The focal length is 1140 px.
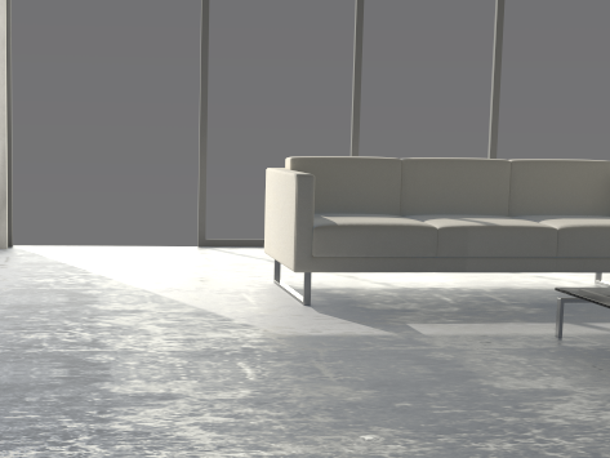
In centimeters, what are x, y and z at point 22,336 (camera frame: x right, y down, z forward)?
(-106, 40, 422)

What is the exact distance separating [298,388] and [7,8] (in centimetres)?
453

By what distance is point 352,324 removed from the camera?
471 centimetres

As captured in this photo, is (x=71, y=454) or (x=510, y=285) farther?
(x=510, y=285)

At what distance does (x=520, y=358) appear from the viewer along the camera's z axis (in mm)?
4113

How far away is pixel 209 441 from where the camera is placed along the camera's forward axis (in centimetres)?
286

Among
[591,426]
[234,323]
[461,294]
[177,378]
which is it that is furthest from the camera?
[461,294]

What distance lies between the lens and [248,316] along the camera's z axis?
482 cm

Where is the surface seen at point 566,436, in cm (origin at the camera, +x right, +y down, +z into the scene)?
(68, 55, 305)

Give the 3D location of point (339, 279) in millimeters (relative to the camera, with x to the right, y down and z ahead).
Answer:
(183, 270, 6139)

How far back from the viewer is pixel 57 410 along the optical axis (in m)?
3.12

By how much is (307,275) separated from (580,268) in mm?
1281

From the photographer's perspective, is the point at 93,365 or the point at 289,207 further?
the point at 289,207

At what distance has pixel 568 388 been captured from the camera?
11.9ft

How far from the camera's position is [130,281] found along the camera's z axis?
19.0ft

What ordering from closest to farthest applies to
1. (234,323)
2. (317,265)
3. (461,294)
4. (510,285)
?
(234,323) → (317,265) → (461,294) → (510,285)

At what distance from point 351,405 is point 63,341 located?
132cm

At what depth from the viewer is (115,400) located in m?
3.26

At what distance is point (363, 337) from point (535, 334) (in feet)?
2.32

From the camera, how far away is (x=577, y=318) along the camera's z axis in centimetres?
506

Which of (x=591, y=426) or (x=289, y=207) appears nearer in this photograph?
(x=591, y=426)

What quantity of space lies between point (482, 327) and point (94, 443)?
7.57 feet

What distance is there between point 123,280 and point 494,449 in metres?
3.28
